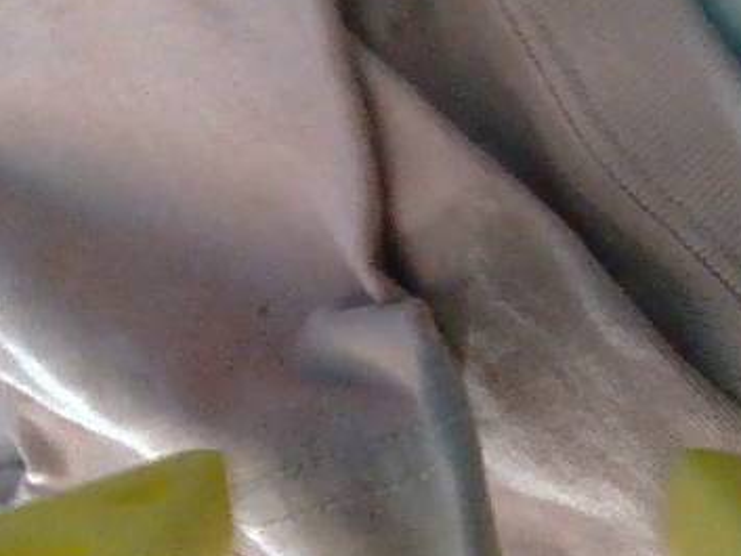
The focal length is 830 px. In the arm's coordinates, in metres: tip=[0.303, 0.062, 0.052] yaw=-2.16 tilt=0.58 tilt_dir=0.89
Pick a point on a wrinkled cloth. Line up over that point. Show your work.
Wrinkled cloth: at (473, 267)
Where the gripper would land: (571, 352)
Gap right in the image ≈ -0.015 m
Gap up in the image ≈ 0.010 m
Image right, in the arm's axes = (cos(yaw), sin(yaw)) = (cos(-2.16), sin(-2.16)) = (-0.556, -0.831)
Image up, in the arm's axes = (-sin(yaw), cos(yaw)) = (0.831, -0.556)
Move = gap right × image right + gap up × image up = -0.015 × (-0.556, -0.831) + 0.010 × (0.831, -0.556) = (0.017, 0.007) m
Target = tip + move = (0.303, 0.062) + (0.017, 0.007) = (0.320, 0.069) m
Length of the move = √(0.017² + 0.007²) = 0.018 m
Lined up before moving (within 0.02 m)? 0.018 < 0.02, so yes
